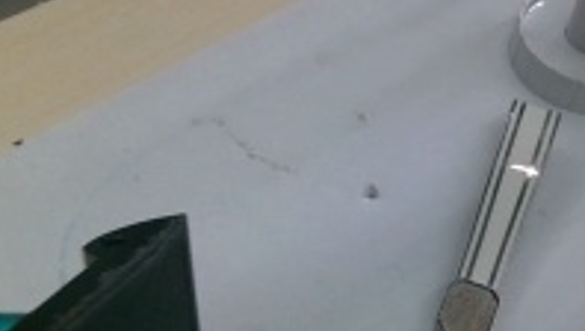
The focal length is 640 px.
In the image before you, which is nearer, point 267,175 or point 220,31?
point 267,175

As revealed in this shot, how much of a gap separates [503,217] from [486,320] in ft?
0.111

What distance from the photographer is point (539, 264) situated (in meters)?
0.195

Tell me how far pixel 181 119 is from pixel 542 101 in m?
0.134

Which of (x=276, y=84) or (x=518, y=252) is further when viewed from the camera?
(x=276, y=84)

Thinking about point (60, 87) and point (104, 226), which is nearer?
point (104, 226)

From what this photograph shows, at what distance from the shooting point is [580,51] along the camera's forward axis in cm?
23.2

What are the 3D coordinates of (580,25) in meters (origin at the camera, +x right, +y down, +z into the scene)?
(0.106, -0.053, 0.226)

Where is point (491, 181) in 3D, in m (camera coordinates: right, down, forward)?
(0.064, 0.005, 0.199)

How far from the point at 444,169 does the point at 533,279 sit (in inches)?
1.95

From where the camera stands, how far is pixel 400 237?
205 millimetres

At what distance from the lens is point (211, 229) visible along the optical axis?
213mm

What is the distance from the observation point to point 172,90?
25.0 cm

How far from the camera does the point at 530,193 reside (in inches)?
7.64

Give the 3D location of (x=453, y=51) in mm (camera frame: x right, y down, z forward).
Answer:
(65, -46, 253)

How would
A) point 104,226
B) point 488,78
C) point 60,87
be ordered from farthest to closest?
point 60,87, point 488,78, point 104,226

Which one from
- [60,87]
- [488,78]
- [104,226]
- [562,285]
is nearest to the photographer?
[562,285]

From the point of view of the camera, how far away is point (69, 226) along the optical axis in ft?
0.715

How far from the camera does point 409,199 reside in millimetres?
213

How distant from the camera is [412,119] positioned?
0.769 ft

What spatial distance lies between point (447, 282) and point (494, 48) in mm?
108

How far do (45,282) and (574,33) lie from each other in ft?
0.654

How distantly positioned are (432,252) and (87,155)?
12.2cm
